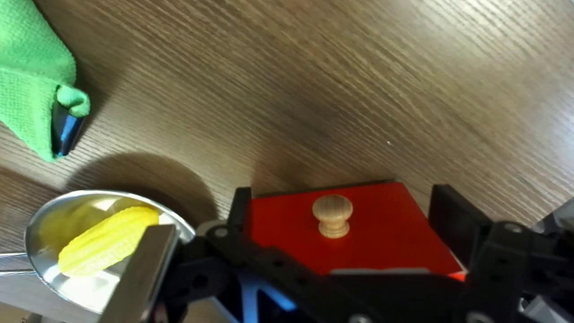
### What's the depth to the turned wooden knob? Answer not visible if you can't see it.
0.186 m

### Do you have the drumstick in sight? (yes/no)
no

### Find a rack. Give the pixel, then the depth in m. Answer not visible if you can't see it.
not visible

